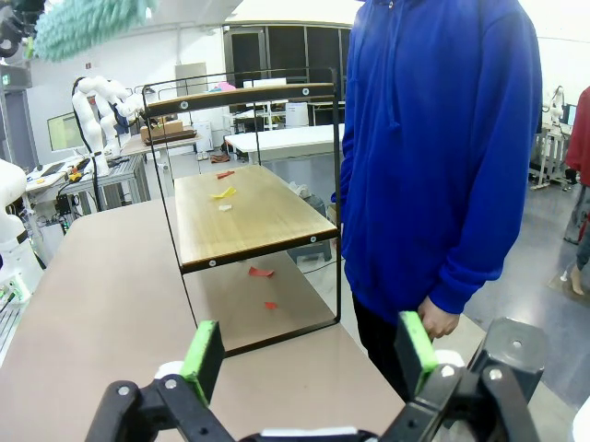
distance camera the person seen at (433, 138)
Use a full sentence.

The camera sees the person seen at (433, 138) at a depth of 40.6 centimeters.

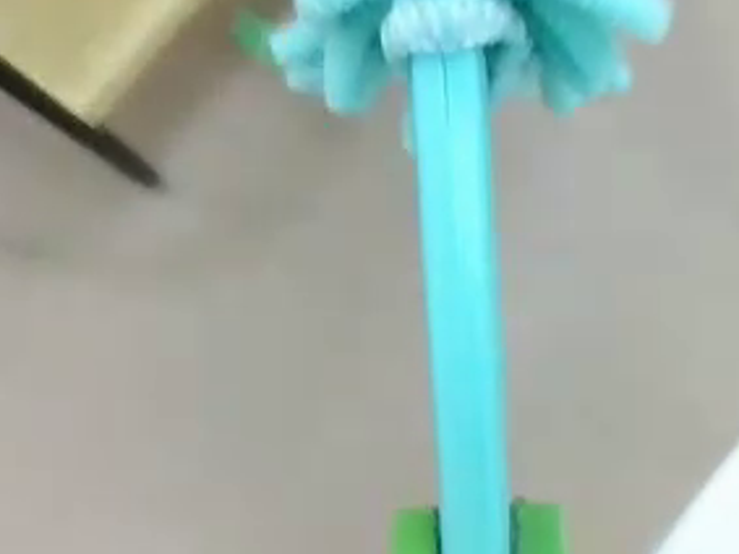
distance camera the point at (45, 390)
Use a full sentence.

The camera sees the point at (45, 390) at a depth of 59.2 centimeters.

